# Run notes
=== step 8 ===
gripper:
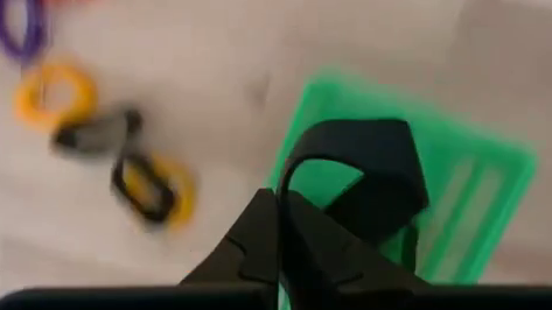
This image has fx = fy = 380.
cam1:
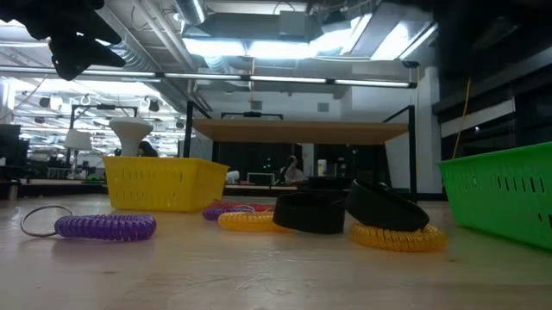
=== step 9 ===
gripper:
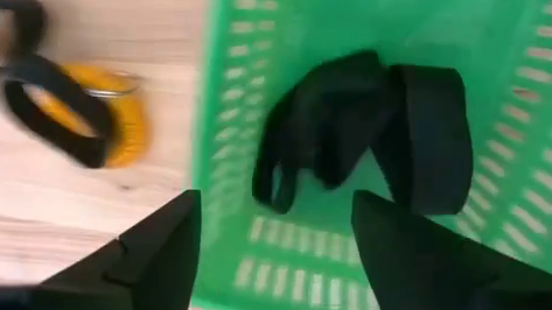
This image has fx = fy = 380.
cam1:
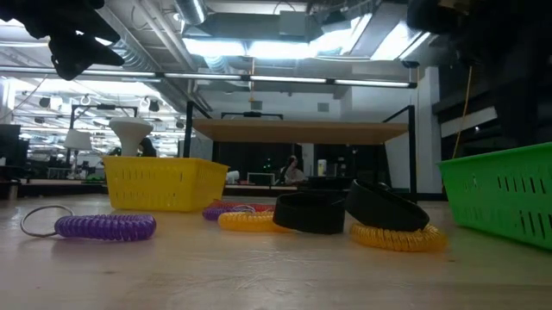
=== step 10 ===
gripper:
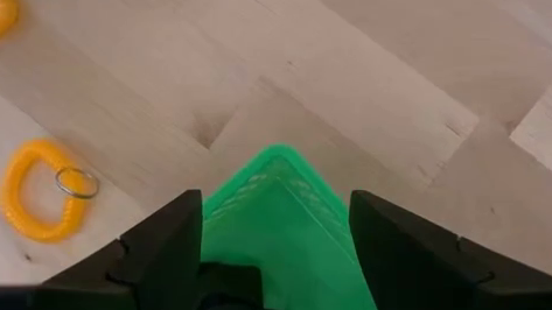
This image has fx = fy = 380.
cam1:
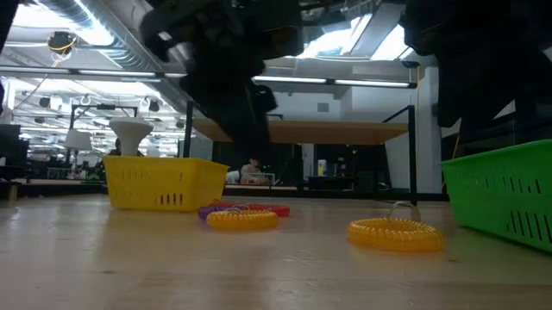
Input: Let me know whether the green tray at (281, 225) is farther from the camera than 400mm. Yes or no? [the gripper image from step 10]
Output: no
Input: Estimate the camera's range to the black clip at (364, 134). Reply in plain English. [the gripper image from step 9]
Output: 133mm from the camera.
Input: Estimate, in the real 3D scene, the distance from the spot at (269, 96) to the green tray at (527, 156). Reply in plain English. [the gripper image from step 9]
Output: About 94mm.
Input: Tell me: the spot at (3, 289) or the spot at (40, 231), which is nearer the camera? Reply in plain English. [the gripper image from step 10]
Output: The spot at (3, 289).
